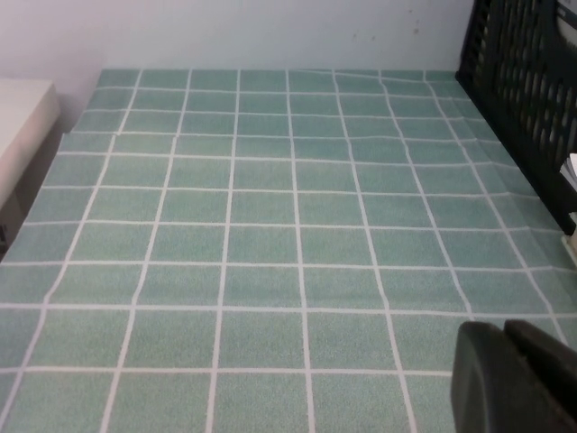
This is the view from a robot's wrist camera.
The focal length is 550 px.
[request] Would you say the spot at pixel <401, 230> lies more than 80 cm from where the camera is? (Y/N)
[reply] N
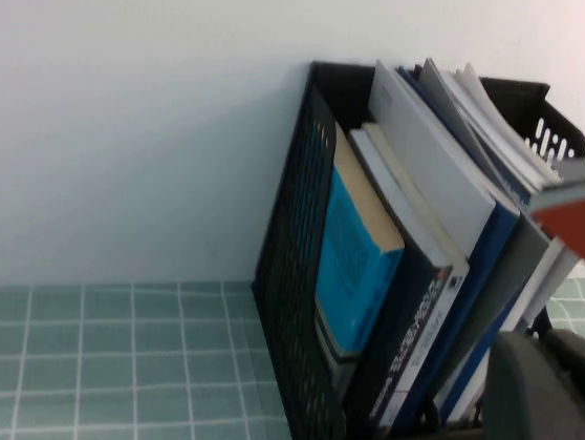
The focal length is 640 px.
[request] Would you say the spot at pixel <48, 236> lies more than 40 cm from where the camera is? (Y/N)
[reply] Y
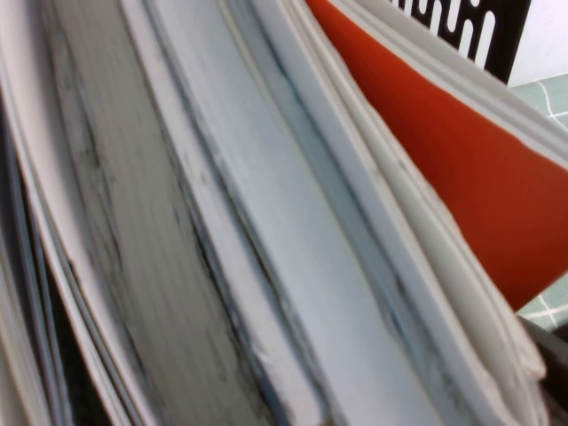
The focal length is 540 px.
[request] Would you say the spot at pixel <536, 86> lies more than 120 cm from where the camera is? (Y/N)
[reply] N
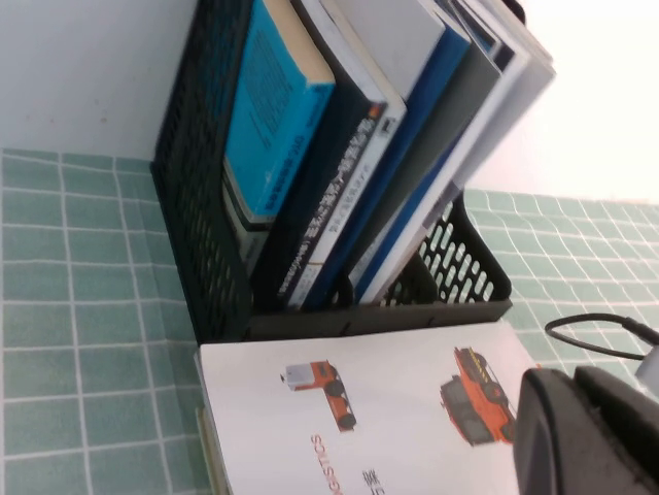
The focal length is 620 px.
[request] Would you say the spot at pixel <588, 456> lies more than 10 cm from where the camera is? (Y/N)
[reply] N
